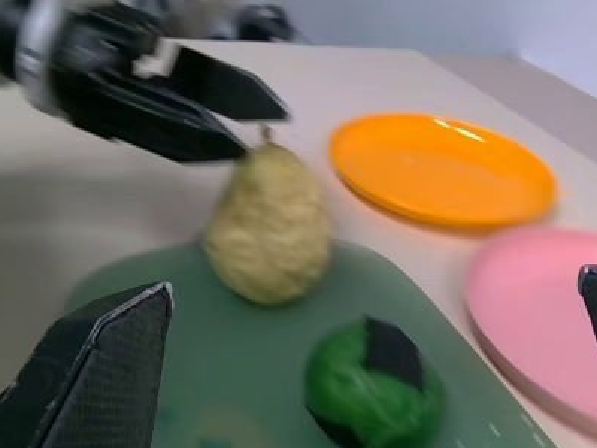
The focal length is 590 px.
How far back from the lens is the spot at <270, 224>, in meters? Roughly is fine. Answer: approx. 0.30 meters
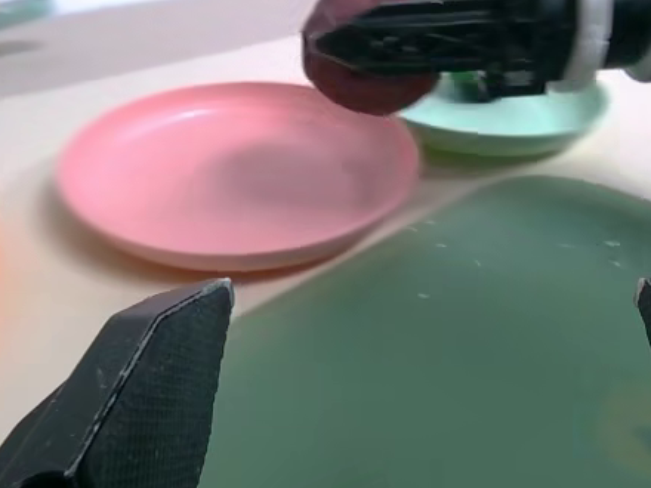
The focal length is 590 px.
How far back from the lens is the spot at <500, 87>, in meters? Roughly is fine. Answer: approx. 0.25 meters
